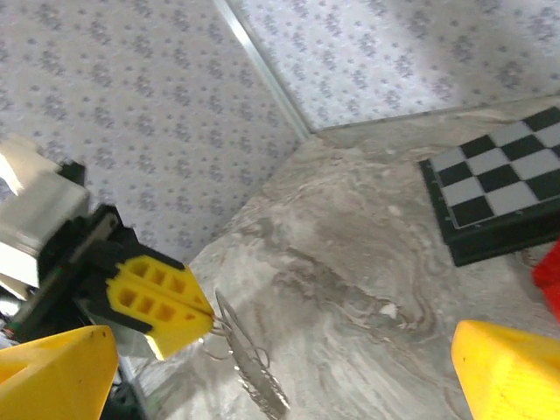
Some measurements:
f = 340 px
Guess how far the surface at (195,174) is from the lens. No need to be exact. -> I'd say 85 cm.
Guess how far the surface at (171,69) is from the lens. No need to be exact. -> I'd say 80 cm.
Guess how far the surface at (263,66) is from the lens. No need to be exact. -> I'd say 91 cm.
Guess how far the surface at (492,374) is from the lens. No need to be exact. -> I'd say 8 cm.
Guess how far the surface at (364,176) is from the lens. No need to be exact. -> I'd say 65 cm.
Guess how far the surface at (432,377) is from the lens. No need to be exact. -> I'd say 32 cm.
